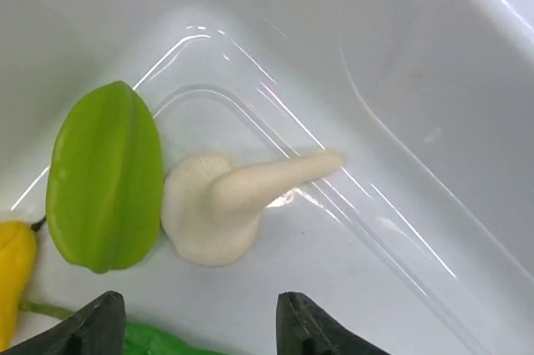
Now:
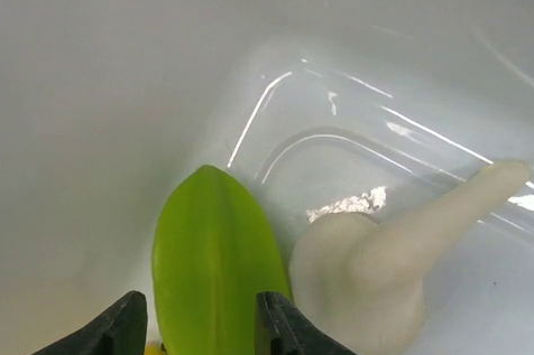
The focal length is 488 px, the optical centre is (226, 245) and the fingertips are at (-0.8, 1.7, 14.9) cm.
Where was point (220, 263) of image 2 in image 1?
[119, 158]
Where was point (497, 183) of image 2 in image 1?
[321, 162]
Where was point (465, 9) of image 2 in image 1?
[336, 37]
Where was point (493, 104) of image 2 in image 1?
[333, 108]
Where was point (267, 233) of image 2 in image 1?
[157, 151]
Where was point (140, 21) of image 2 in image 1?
out of view
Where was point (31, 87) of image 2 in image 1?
out of view
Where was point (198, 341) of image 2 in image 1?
[81, 218]
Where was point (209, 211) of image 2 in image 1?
[121, 116]
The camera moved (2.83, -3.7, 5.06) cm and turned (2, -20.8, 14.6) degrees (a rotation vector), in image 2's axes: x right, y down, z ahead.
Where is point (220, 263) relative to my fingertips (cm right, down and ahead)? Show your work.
Match in image 1: (119, 158)
Lens distortion: small
Corrected for the turn = (119, 158) rotated by (-2, 20.8, -14.6) degrees = (281, 184)
Disparity in y = 184 - 263 = -79 px
Pixels from centre = 184 - 245 = -61 px
Depth = (focal length * move down - pixels from centre * move ahead) / disparity = (488 * (-3.7) - (-61) * 5.06) / (-79) = (-1805.6 - (-308.66)) / (-79) = -1496.94 / (-79) = 18.9 cm
Right of the camera = (x - centre x) * depth / focal length = (220 - 226) * 18.9 / 488 = -0.2 cm
Down from the camera = (y - centre y) * depth / focal length = (263 - 245) * 18.9 / 488 = 0.7 cm
From the fingertips = (right, down, depth) - fingertips = (-0.2, 0.7, 18.9) - (-0.8, 1.7, 14.9) = (0.6, -1.0, 4.0) cm
Between the fingers? no
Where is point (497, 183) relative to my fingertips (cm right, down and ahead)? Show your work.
Match in image 1: (321, 162)
Lens distortion: small
Corrected for the turn = (321, 162) rotated by (-2, 20.8, -14.6) degrees = (498, 120)
Disparity in y = 120 - 183 = -63 px
Pixels from centre = 120 - 245 = -125 px
Depth = (focal length * move down - pixels from centre * move ahead) / disparity = (488 * (-3.7) - (-125) * 5.06) / (-63) = (-1805.6 - (-632.5)) / (-63) = -1173.1 / (-63) = 18.6 cm
Right of the camera = (x - centre x) * depth / focal length = (497 - 226) * 18.6 / 488 = 10.3 cm
Down from the camera = (y - centre y) * depth / focal length = (183 - 245) * 18.6 / 488 = -2.4 cm
From the fingertips = (right, down, depth) - fingertips = (10.3, -2.4, 18.6) - (-0.8, 1.7, 14.9) = (11.1, -4.1, 3.7) cm
Between the fingers? no
